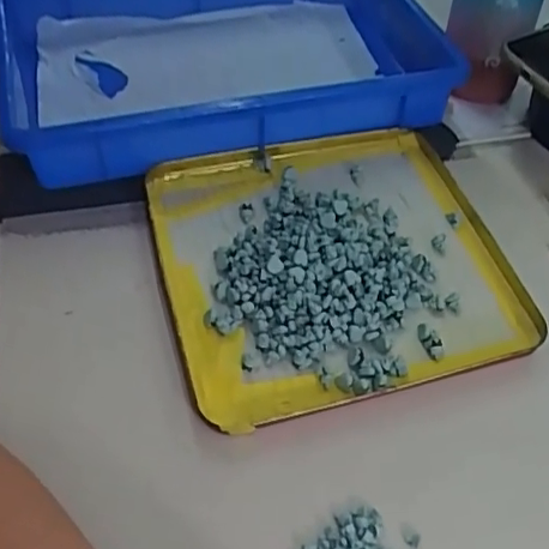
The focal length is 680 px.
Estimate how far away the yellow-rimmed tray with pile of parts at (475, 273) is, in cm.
49.5
